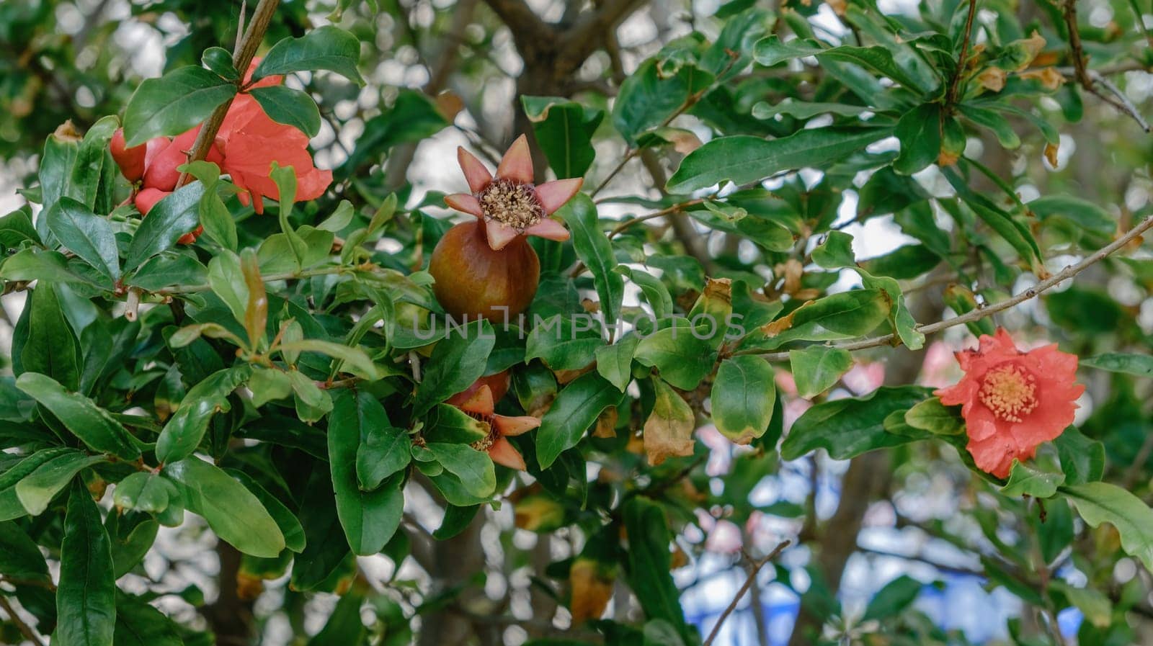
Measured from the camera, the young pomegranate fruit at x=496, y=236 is 15.2 in away.
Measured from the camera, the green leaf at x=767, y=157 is 17.0 in away.
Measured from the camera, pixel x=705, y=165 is 16.8 in away.
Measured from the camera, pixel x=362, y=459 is 14.2 in away.
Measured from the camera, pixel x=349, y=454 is 14.3 in away.
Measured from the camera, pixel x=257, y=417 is 16.1 in away.
